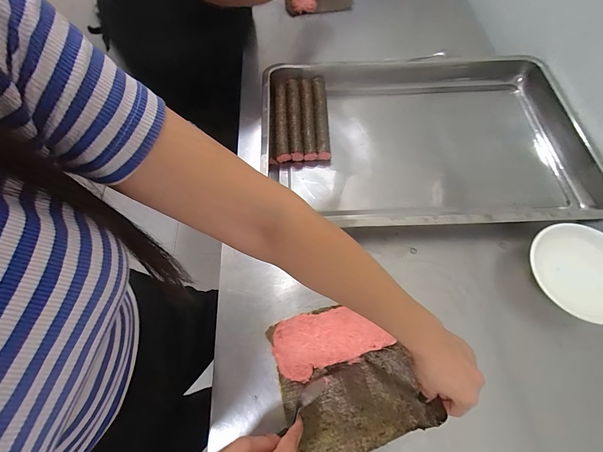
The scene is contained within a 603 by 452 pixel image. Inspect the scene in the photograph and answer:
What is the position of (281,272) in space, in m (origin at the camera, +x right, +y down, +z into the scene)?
(-0.032, 0.074, 0.473)

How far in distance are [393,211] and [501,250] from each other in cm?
18.4

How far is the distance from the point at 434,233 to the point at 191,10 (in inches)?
25.73

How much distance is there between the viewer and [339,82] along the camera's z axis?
65.0cm

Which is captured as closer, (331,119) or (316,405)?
(316,405)

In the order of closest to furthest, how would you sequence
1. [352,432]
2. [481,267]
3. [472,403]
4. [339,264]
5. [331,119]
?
[339,264]
[472,403]
[352,432]
[481,267]
[331,119]

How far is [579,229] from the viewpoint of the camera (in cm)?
44.9

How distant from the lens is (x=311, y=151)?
0.56m

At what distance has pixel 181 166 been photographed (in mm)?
206

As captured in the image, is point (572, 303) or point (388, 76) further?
point (388, 76)

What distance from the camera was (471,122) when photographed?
0.64 meters

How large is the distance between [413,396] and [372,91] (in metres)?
0.58

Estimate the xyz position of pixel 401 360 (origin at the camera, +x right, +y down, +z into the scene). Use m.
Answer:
(0.139, 0.187, 0.416)

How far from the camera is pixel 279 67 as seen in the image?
63.3cm

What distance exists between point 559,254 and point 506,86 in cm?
40.2

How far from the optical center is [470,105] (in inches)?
25.28

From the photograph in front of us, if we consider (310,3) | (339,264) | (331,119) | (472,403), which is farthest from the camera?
(310,3)

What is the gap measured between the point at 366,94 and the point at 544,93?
358 millimetres

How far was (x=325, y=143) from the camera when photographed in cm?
56.5

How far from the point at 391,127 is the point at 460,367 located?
1.712 ft

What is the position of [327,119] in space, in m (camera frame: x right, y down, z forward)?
(0.053, -0.216, 0.603)

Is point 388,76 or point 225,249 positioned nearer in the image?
point 225,249

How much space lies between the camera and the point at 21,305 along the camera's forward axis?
15.1 cm
